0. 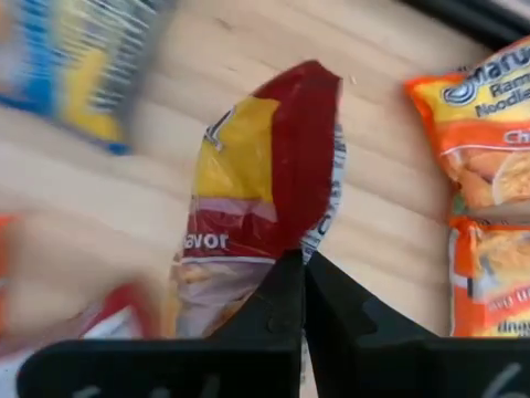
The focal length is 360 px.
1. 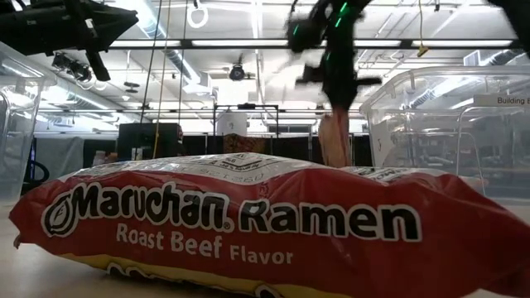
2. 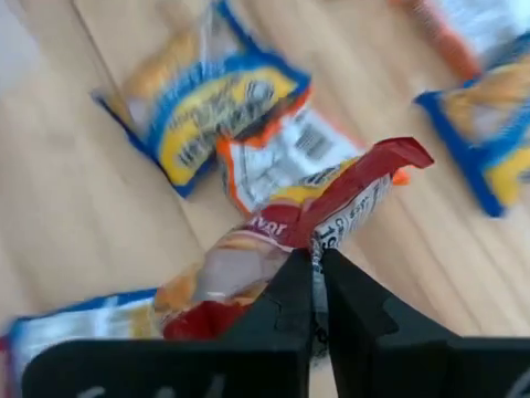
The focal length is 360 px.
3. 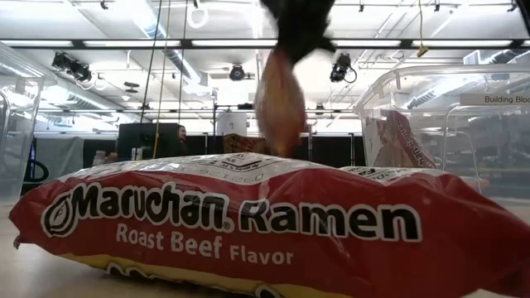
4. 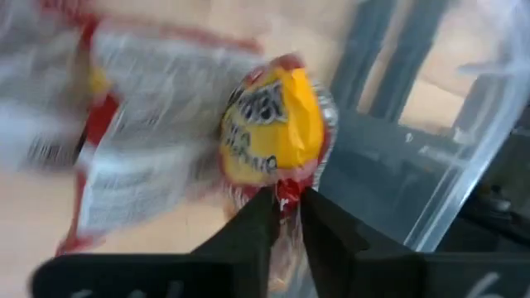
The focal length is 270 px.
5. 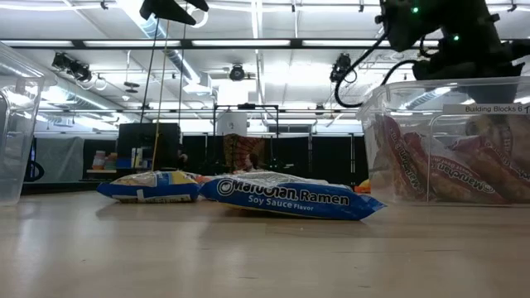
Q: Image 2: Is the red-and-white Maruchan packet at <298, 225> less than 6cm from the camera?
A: no
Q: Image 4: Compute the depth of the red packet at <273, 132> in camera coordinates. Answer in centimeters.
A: ~10.0cm
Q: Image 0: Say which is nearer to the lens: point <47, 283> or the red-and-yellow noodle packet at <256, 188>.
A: the red-and-yellow noodle packet at <256, 188>
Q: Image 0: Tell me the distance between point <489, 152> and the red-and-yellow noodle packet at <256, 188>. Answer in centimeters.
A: ~20.1cm
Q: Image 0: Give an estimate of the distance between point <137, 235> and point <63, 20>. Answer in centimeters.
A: ~13.2cm
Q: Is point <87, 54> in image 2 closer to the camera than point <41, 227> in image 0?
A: no
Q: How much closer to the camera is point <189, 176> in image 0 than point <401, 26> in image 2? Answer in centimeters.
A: 9.3cm
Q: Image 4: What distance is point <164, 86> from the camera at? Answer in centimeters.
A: ~17.7cm
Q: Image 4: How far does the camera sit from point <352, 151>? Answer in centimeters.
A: ~21.8cm
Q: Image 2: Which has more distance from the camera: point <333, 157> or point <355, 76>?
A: point <355, 76>
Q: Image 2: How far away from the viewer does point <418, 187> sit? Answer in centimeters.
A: ~30.3cm
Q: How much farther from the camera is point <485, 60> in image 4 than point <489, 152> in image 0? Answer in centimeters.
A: 5.4cm
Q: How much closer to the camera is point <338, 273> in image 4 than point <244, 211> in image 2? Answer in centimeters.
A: 21.5cm
